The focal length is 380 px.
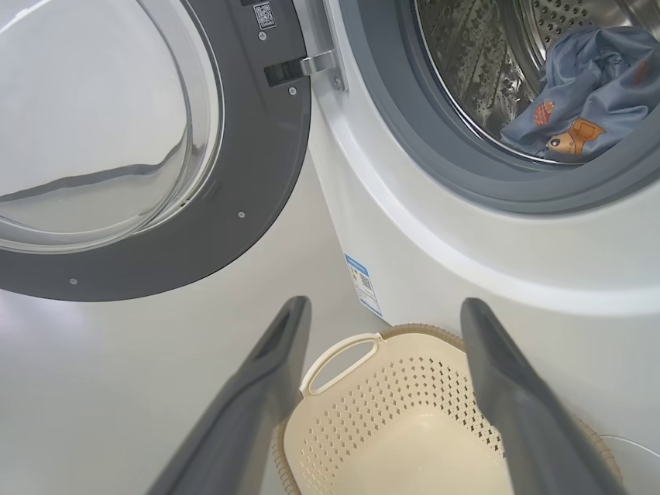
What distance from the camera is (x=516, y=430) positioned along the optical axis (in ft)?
0.210

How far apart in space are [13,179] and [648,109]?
581 millimetres

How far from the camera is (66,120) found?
1.287 feet

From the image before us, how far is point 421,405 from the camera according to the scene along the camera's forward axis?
1.684 feet

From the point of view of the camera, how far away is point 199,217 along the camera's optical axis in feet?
1.564

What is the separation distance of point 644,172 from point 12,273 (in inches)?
23.53

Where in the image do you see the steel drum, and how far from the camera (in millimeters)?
[500, 38], 604 millimeters

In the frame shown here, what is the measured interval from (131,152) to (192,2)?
0.515 feet

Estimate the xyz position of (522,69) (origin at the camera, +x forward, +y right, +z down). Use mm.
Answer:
(607, 311, -291)

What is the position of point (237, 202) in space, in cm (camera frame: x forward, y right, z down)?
(48.1, -11.2, -5.4)

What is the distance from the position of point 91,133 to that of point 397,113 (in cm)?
30.4

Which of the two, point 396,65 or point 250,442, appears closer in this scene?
point 250,442

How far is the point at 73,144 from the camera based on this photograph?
0.403 m

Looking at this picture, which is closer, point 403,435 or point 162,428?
point 403,435

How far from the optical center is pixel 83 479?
55.1 cm

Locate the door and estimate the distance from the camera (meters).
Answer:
[73, 123], 0.395 meters

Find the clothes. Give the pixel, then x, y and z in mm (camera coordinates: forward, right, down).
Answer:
[591,93], at (315, 226, -135)

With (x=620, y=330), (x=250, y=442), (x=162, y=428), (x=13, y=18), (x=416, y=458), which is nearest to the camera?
(x=250, y=442)

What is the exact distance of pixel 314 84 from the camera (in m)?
0.472

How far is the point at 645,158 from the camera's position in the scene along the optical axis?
8.12 inches
